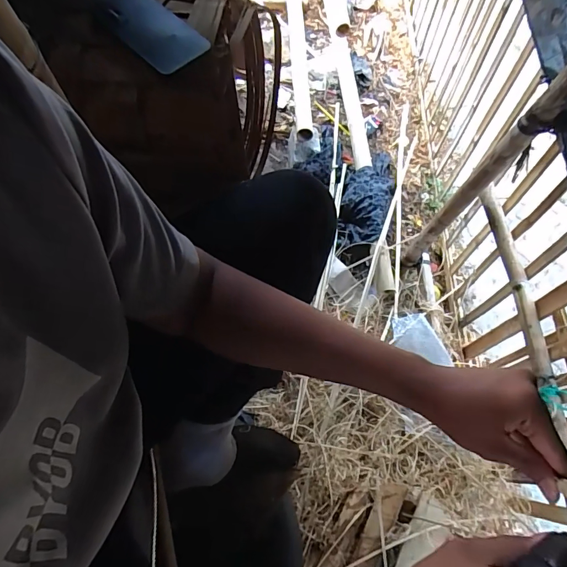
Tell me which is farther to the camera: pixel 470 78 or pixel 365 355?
pixel 470 78

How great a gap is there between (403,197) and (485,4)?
0.623m

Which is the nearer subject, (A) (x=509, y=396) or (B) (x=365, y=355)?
(A) (x=509, y=396)

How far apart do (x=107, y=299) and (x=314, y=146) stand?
48.72 inches

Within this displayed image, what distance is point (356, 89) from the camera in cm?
161.3

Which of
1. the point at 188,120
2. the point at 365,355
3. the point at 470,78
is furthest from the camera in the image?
the point at 470,78

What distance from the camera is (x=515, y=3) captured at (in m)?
1.022

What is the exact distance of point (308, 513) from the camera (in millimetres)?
980

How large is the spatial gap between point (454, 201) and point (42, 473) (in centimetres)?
102.1

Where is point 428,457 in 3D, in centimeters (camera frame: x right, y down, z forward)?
(36.7, 44.0, 103.5)

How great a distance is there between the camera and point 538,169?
89.6 cm

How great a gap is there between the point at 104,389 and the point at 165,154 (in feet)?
0.959

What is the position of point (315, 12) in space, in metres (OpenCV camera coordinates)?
(0.143, -1.198, 1.747)

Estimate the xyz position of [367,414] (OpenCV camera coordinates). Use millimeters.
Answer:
(229, 352, 1099)

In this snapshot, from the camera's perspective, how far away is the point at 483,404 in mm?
348

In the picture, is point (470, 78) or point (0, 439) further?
point (470, 78)

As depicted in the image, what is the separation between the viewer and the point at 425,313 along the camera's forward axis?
125.5 centimetres

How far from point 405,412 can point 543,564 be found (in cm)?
88.9

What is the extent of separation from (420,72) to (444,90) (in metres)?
0.256

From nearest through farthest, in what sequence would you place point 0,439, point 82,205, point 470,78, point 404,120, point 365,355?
1. point 82,205
2. point 0,439
3. point 365,355
4. point 470,78
5. point 404,120

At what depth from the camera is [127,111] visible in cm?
48.2

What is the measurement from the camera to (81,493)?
0.350 metres

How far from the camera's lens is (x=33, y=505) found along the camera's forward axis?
30.3cm
